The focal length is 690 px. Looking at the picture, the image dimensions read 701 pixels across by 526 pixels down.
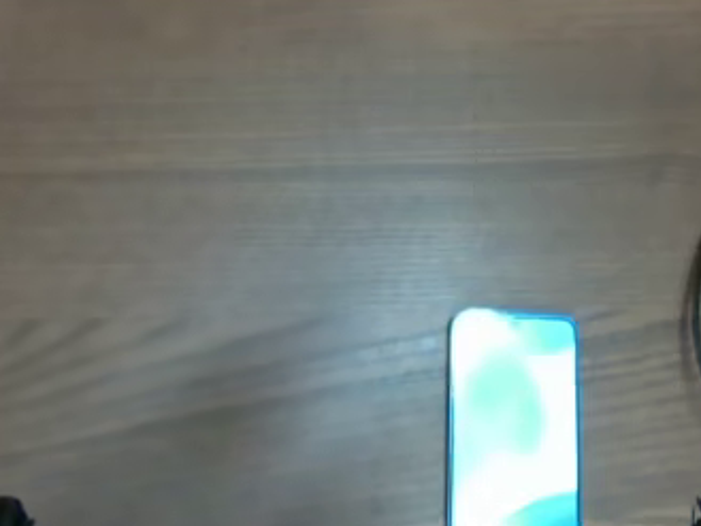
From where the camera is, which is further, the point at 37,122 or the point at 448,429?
the point at 37,122

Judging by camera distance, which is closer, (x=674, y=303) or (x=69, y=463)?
(x=69, y=463)

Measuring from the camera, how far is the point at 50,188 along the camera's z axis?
0.410 meters

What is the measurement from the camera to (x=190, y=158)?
419 mm

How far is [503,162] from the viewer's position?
43.1cm

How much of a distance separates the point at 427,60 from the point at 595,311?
0.619ft

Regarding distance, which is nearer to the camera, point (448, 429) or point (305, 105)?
point (448, 429)

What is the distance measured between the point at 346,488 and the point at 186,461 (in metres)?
0.090

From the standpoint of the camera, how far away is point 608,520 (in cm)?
38.7

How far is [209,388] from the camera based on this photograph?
0.390 meters

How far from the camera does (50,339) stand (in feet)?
1.282

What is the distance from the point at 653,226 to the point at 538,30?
0.482 feet

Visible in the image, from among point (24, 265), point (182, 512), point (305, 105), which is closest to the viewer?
point (182, 512)

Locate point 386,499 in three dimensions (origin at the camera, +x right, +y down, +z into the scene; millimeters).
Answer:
(20, 133, 383)

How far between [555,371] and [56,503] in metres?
0.286

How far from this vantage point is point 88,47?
0.430 m

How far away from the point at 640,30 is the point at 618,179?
0.350 feet

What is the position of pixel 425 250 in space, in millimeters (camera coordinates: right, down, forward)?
(45, -7, 415)

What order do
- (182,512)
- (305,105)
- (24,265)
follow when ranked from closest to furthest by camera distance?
(182,512) < (24,265) < (305,105)

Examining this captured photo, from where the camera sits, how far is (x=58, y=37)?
431mm

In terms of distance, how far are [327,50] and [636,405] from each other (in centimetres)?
28.8

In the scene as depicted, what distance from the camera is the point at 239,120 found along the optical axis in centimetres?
42.6

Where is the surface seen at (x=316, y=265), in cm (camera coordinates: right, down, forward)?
(-2.0, 0.2, 40.9)
